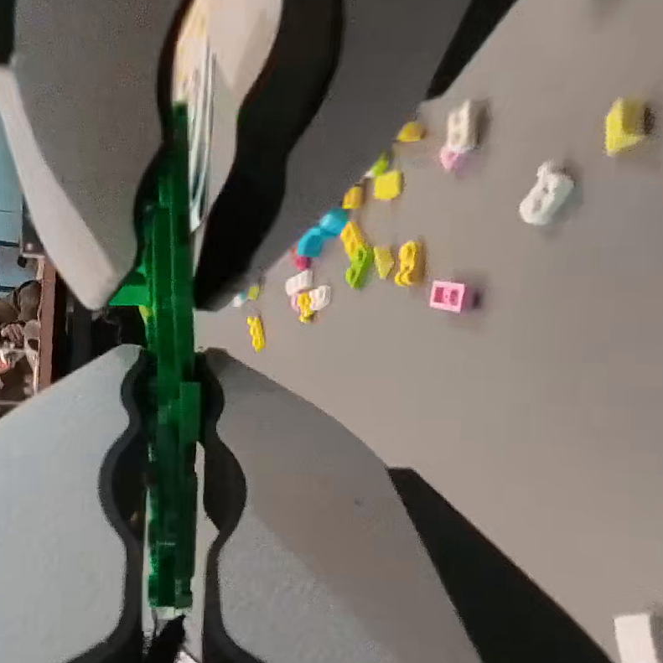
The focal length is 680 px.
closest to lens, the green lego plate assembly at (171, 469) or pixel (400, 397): the green lego plate assembly at (171, 469)
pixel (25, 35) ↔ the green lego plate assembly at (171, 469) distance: 6.6 centimetres
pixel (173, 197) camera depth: 11.2 centimetres
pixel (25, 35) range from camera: 8.4 centimetres
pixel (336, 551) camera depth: 8.2 centimetres
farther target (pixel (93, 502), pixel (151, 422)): pixel (151, 422)
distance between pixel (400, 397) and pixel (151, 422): 14.4 centimetres
